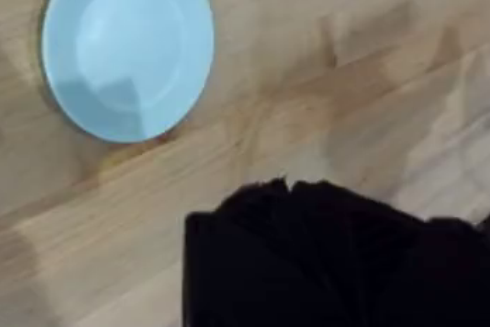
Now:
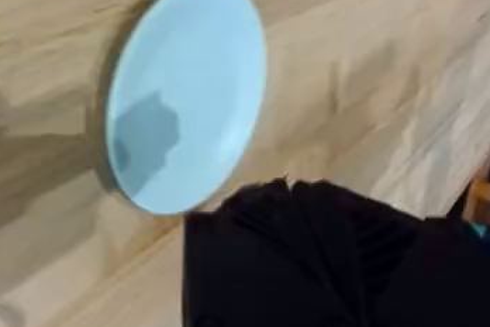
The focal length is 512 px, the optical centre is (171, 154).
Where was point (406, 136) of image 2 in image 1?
[451, 103]
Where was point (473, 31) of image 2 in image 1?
out of view
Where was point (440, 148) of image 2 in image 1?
out of view
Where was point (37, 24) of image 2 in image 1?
out of view
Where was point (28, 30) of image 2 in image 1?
out of view
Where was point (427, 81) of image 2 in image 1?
[473, 46]
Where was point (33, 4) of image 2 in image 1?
out of view
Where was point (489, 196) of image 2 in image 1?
out of view
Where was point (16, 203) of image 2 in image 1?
out of view
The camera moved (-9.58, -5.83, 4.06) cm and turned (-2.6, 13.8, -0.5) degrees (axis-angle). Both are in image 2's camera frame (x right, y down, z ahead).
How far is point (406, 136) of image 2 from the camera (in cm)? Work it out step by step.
Match in image 1: (451, 103)
Lens distortion: small
Without the rotation = (451, 103) rotated by (2.6, -13.8, 0.5) degrees = (308, 87)
Disparity in x = 308 - 406 = -98 px
Pixels from centre = 308 - 171 = 137 px
Depth = (focal length * move right - pixels from centre * move ahead) / disparity = (512 * (-9.58) - 137 * 4.06) / (-98) = (-4904.96 - 556.22) / (-98) = -5461.18 / (-98) = 55.7 cm
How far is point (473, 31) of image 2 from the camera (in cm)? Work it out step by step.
Match in image 1: out of view, so can't triangulate
Depth by eye ≈ 65.3 cm
